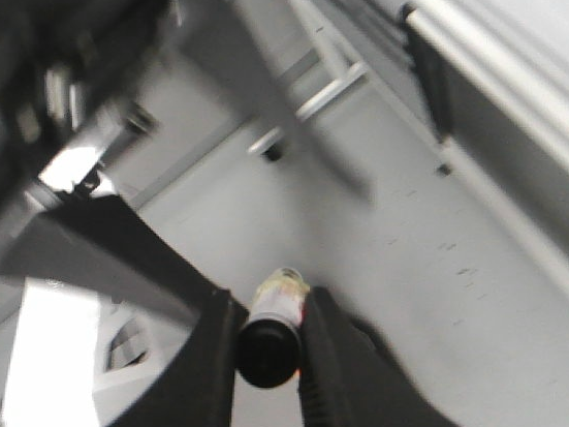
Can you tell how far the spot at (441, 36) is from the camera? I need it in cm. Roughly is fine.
Around 41 cm.
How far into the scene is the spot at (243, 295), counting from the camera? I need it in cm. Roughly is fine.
Looks like 124 cm.
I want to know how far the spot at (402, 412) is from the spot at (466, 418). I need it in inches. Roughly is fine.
Estimated: 41 in.
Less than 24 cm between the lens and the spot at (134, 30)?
Yes.
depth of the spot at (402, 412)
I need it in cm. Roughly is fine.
Maybe 7 cm.
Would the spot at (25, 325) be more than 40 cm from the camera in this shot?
Yes.
